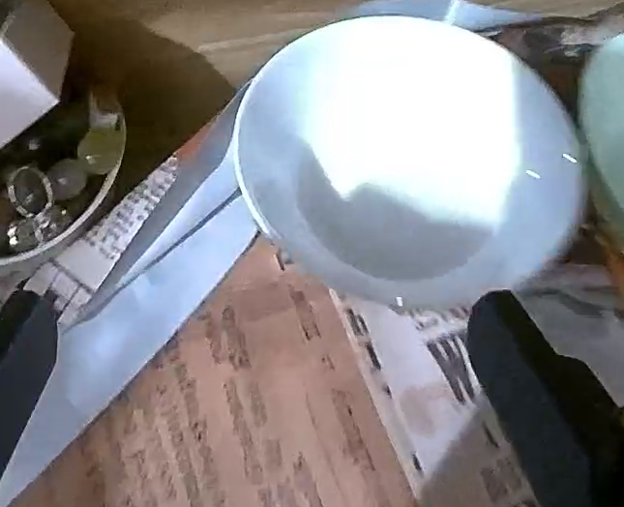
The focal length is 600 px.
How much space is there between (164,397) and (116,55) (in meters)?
0.162

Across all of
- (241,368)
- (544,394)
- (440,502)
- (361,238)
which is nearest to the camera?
(544,394)

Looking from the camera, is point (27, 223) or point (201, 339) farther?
point (201, 339)

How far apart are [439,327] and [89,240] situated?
147 millimetres

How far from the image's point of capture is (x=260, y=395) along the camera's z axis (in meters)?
0.228

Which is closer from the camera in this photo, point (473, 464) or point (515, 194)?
point (473, 464)

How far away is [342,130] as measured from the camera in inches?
10.80

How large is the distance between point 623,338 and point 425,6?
0.639 ft

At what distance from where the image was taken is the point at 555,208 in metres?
0.225

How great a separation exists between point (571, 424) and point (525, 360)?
0.016m

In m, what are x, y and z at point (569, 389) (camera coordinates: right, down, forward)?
(0.039, 0.022, 0.084)

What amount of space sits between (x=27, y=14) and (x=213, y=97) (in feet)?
0.398

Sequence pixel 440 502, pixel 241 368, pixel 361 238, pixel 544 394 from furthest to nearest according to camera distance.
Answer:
pixel 361 238, pixel 241 368, pixel 440 502, pixel 544 394

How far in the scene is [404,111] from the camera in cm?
27.4

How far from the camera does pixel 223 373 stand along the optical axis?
23.1cm

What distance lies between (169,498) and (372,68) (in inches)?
8.07

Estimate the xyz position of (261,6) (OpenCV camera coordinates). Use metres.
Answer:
(-0.024, -0.118, 0.268)

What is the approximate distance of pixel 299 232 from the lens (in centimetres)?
23.2

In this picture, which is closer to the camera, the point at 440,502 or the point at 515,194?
the point at 440,502

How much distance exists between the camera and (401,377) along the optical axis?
0.233 meters

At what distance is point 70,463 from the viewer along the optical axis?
0.685ft

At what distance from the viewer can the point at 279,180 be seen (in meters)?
0.246

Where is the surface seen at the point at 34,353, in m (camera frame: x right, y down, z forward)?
(-0.050, 0.020, 0.100)
